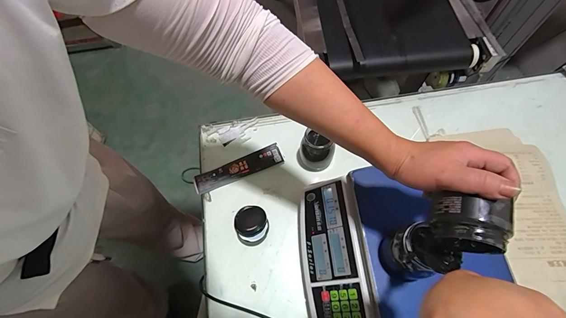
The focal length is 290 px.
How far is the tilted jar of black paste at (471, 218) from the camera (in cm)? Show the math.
Edge pixels: (428, 219), (514, 230)
Real size ≈ 7.9 cm
Size in the image = √((514 - 428)² + (230 - 219)²) = 87 px
Depth = focal length · real size / size in the image = 290 · 7.9 / 87 = 26.3 cm
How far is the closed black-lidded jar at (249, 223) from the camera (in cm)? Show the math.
Edge pixels: (251, 205), (251, 245)
Real size ≈ 7.4 cm
Size in the image = 245 - 205 = 40 px
Depth = focal length · real size / size in the image = 290 · 7.4 / 40 = 53.6 cm
